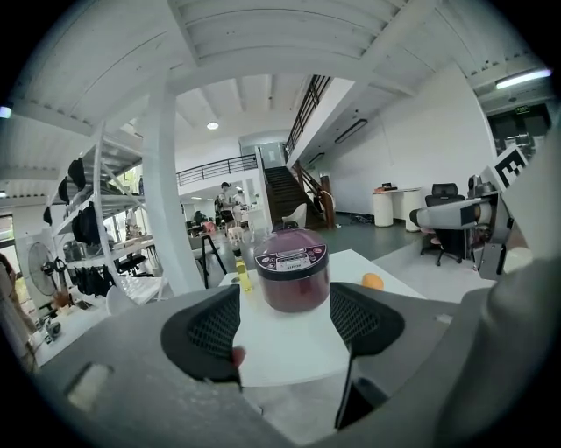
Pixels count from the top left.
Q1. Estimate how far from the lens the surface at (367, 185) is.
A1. 303.0 cm

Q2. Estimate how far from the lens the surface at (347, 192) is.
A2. 392.5 cm

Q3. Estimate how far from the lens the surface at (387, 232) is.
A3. 208.4 cm

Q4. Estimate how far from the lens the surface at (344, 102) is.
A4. 164.1 cm

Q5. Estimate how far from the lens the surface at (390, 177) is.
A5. 230.1 cm

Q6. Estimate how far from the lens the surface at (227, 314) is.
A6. 6.9 cm

